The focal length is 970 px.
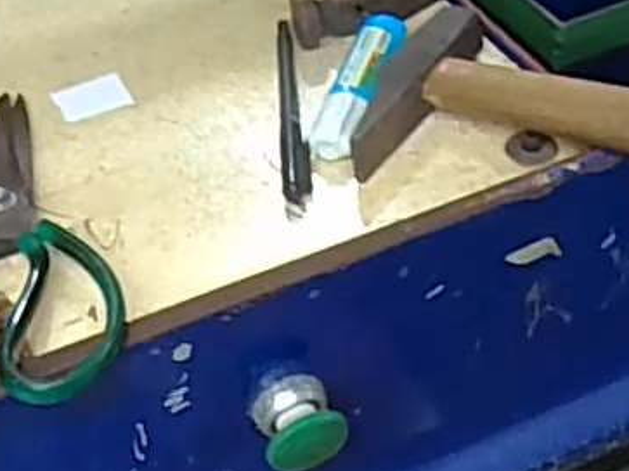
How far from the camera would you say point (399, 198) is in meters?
0.435

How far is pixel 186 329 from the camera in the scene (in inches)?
15.28

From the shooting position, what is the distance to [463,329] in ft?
1.538

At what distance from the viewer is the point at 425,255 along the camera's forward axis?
1.371ft

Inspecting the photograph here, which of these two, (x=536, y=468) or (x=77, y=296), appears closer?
(x=77, y=296)

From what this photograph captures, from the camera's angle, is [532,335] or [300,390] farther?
[532,335]

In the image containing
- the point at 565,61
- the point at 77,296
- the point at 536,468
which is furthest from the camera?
the point at 536,468

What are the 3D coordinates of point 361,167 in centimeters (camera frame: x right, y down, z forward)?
(2.1, -3.1, 43.8)

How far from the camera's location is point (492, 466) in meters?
0.541

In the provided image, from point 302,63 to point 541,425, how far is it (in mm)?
241

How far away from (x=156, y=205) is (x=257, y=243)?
5.6cm

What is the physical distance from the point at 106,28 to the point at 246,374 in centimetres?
24.0

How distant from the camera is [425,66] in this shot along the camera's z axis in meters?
0.460

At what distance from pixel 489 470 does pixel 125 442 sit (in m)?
0.220

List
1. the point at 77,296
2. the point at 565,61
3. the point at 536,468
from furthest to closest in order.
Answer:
1. the point at 536,468
2. the point at 565,61
3. the point at 77,296

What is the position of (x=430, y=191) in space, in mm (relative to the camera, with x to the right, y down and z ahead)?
(52, -20, 436)

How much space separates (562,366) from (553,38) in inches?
6.89

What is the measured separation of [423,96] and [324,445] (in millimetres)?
168

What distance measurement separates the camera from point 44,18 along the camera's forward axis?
22.22 inches

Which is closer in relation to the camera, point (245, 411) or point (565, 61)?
point (245, 411)

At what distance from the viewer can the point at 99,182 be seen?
1.512 ft

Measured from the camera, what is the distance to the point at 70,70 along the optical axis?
52.8cm

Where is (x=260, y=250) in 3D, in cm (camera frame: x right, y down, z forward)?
(-2.3, 0.6, 42.3)
